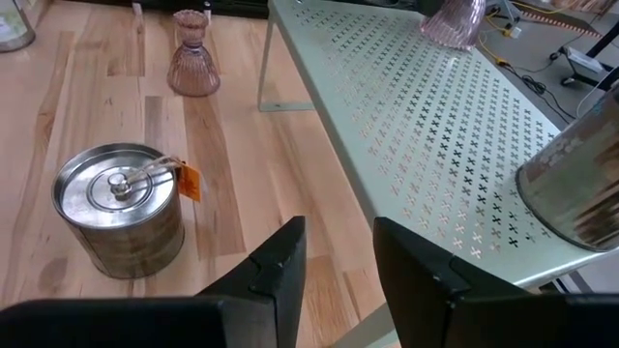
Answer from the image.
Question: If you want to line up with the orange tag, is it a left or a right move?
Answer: left

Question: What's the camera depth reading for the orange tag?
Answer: 255 mm

